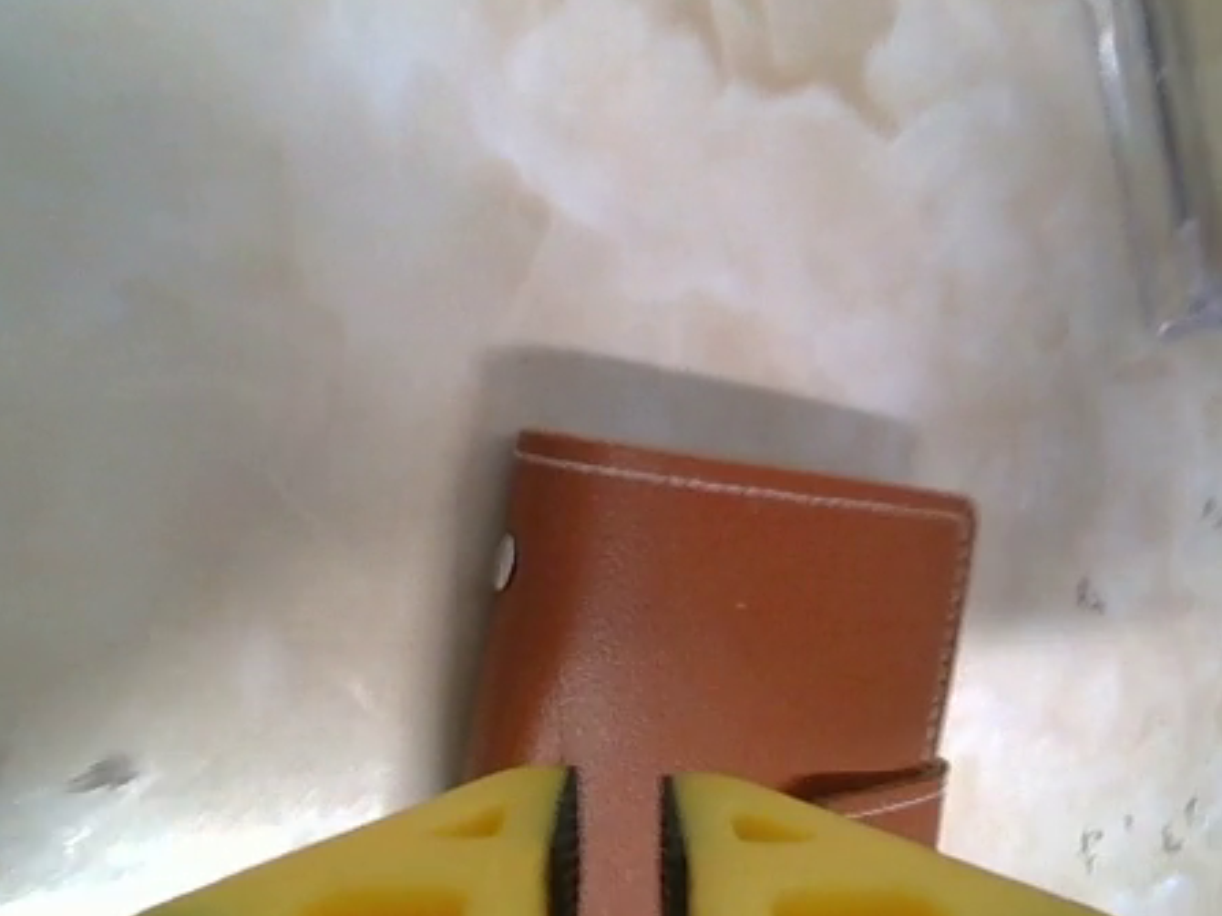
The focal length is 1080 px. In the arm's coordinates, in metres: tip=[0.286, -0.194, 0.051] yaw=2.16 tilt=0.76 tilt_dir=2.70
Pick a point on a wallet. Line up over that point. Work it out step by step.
Wallet: at (701, 613)
Where the gripper would land: (410, 701)
Gap right in the image ≈ 0.030 m
Gap up in the image ≈ 0.009 m
Image right, in the arm's axes = (cos(yaw), sin(yaw)) = (cos(2.16), sin(2.16)) = (-0.556, 0.831)
Image up, in the arm's axes = (-sin(yaw), cos(yaw)) = (-0.831, -0.556)
Move = gap right · image right + gap up · image up = 0.030 · (-0.556, 0.831) + 0.009 · (-0.831, -0.556) = (-0.024, 0.020) m
New position = tip + move = (0.286, -0.194) + (-0.024, 0.020) = (0.262, -0.174) m
Length of the move = √((-0.024)² + 0.020²) = 0.031 m
Lined up before moving (within 0.02 m)? 0.031 ≥ 0.02, so no
